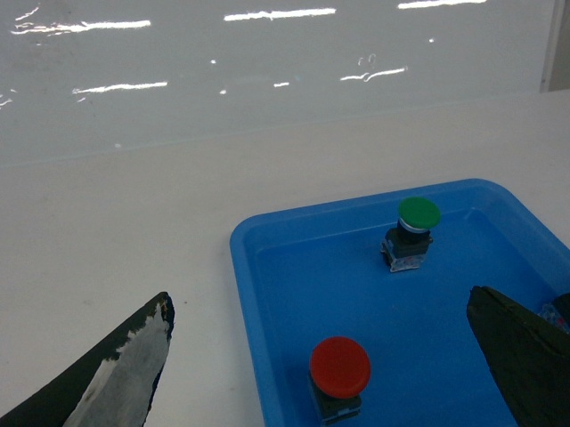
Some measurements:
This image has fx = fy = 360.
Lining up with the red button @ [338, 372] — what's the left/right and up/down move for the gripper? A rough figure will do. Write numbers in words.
Two centimetres to the right, twelve centimetres down.
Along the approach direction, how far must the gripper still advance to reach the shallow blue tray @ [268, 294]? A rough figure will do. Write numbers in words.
Eighteen centimetres.
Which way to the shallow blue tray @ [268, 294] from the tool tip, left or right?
Left.
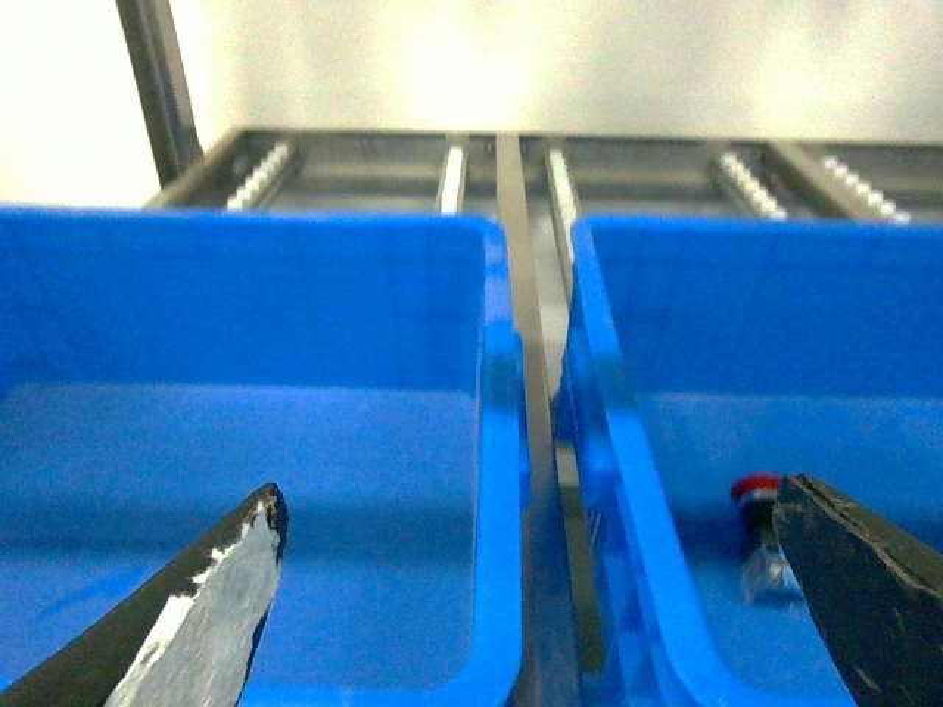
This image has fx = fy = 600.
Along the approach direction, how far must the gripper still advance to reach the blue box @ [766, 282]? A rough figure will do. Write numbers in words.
Thirty-two centimetres.
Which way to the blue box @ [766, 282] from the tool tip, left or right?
Right.
